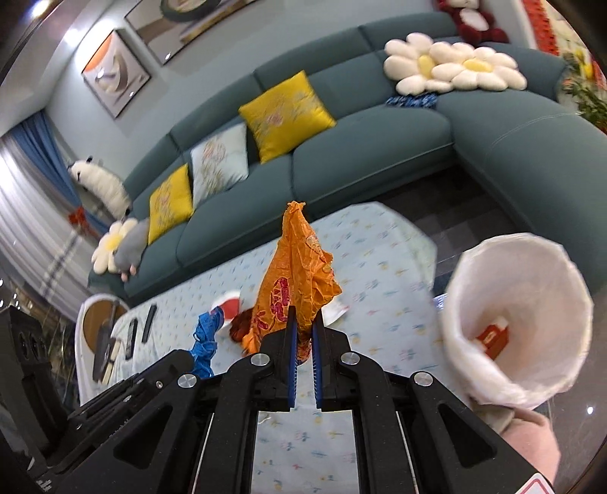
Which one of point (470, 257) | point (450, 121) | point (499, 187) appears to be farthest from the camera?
point (450, 121)

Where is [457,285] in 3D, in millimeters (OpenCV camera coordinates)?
(201, 40, 262)

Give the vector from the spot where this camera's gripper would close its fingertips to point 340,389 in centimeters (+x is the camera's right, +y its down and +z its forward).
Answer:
(1.0, 0.6, -6.2)

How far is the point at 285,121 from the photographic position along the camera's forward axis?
3.407 ft

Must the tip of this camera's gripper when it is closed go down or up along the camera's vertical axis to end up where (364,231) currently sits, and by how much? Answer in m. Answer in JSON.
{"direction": "up", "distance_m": 0.084}

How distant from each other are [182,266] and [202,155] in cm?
64.1

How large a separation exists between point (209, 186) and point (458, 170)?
52.96 inches

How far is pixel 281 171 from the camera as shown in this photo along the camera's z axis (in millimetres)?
1005

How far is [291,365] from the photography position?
78 mm

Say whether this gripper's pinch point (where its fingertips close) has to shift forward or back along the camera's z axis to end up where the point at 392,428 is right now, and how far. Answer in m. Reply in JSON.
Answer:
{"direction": "back", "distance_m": 0.084}

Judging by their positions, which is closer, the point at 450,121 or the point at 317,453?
the point at 317,453

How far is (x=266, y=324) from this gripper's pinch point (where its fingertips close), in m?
0.032

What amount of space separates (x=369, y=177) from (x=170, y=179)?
127.8 cm

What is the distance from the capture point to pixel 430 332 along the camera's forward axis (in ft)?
0.922

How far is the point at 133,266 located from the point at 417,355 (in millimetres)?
1560

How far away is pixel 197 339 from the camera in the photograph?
165mm

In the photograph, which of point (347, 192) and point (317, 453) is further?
point (347, 192)

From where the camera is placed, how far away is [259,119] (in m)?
1.095

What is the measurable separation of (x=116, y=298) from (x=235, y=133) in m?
1.384

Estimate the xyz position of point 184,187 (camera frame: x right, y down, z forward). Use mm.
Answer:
(-763, -430, 1312)

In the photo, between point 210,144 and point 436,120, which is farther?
point 210,144

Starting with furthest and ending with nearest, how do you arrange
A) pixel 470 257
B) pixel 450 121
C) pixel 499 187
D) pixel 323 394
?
pixel 450 121 > pixel 499 187 > pixel 470 257 > pixel 323 394

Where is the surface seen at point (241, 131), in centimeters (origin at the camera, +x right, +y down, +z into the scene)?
(-36.2, -70.6, 117.6)

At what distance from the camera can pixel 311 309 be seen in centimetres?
10.4

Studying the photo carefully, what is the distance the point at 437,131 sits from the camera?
702 millimetres

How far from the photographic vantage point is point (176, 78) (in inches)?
42.82

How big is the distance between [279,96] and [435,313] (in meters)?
1.210
